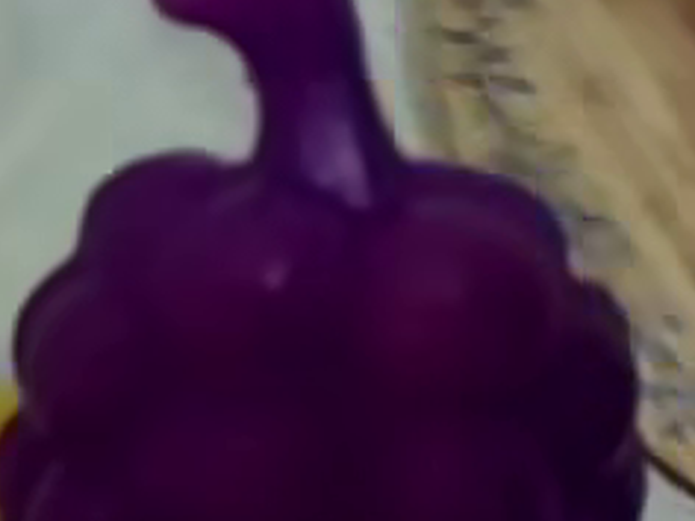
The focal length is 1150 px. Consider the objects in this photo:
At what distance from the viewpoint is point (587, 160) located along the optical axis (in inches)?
12.48

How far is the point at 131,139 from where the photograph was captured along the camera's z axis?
340mm

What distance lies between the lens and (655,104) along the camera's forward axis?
0.315 meters

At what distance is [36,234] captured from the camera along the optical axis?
34.6cm

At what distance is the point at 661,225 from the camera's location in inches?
12.39

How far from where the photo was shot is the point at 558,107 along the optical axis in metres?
0.318

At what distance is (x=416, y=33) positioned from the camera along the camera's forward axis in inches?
12.80

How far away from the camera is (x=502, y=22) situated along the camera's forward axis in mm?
320

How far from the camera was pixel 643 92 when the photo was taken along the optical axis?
0.315 m
